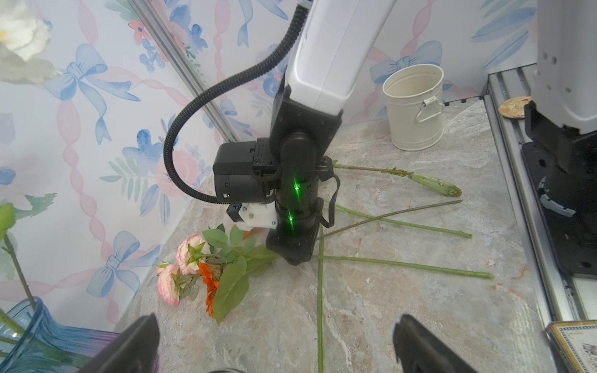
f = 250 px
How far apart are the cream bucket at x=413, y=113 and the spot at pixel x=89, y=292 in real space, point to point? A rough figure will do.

About 29 inches.

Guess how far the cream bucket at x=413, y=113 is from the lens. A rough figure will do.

About 18 inches.

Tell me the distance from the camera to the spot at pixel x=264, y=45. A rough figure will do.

About 25 inches.

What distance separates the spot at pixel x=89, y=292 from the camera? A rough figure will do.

About 20 inches.

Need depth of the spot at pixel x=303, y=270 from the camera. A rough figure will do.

About 17 inches.

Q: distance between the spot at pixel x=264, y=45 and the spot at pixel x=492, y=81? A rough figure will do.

About 20 inches.

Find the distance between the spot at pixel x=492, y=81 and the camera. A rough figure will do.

About 21 inches.

